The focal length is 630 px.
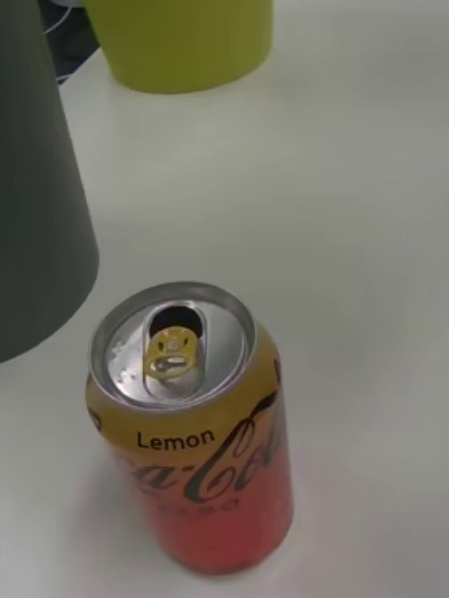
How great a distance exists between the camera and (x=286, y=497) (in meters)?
0.256

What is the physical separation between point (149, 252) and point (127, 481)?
230mm

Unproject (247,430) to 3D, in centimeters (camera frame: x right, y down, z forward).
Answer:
(0.7, 4.2, 19.6)

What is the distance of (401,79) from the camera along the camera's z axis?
0.540m

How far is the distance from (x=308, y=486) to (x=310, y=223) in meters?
0.194

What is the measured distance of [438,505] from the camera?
0.913ft

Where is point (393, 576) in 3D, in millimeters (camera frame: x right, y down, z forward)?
(72, 118, 259)

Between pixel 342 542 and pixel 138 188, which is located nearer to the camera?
pixel 342 542

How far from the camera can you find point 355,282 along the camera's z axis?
383 millimetres

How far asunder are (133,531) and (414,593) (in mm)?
128

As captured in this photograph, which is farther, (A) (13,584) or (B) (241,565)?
(A) (13,584)

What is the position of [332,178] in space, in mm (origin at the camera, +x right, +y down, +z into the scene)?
(78, -85, 458)

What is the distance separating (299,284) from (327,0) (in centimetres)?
41.1

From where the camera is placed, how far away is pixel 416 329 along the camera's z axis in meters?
0.351

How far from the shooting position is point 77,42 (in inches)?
112.97

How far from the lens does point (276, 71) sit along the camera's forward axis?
0.578m

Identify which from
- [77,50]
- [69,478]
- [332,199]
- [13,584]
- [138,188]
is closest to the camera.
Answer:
[13,584]

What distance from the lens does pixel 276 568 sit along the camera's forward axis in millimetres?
268

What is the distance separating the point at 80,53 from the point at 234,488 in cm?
286.9

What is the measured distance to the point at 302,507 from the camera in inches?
11.28

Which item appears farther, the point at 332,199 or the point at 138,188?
the point at 138,188

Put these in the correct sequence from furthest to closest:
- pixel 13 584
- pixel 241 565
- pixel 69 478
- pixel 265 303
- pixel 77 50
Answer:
pixel 77 50
pixel 265 303
pixel 69 478
pixel 13 584
pixel 241 565

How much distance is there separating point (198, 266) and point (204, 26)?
235mm
